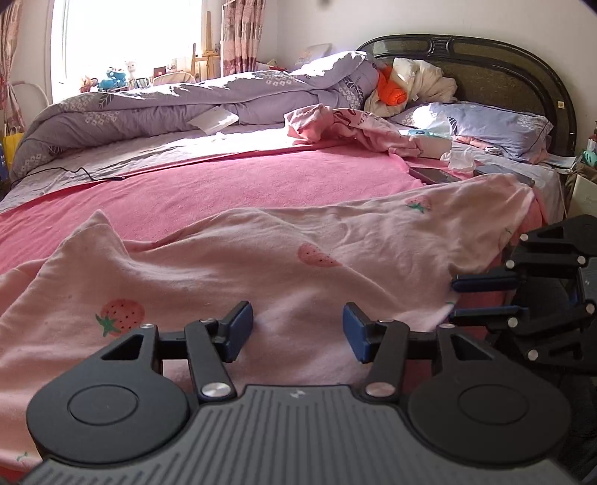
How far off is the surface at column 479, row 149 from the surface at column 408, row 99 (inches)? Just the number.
20.1
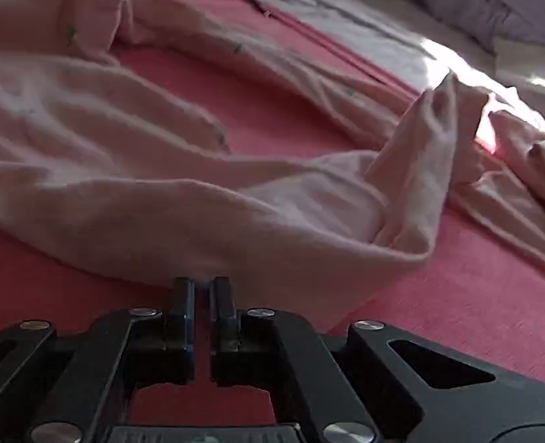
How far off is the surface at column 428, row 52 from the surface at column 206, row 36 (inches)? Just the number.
17.4
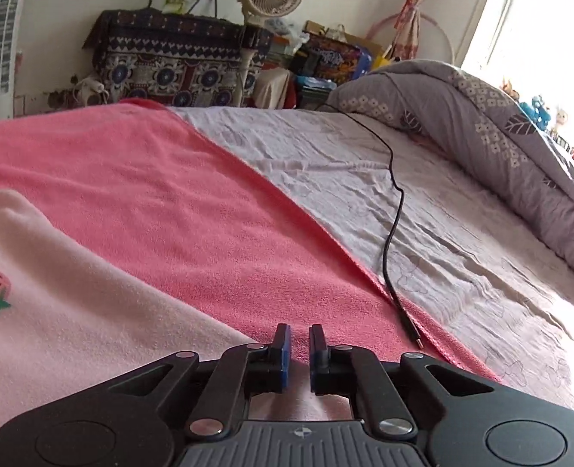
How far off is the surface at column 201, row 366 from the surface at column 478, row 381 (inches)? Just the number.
3.0
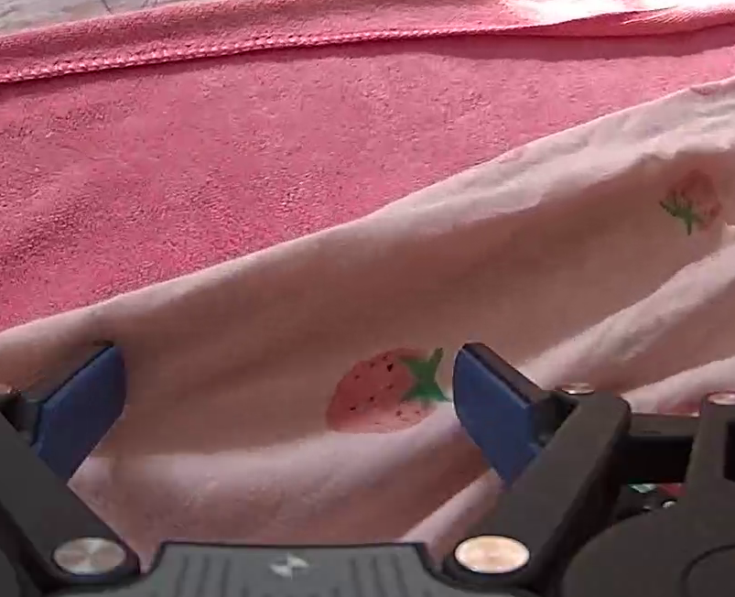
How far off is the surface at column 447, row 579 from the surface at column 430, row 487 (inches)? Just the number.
3.7
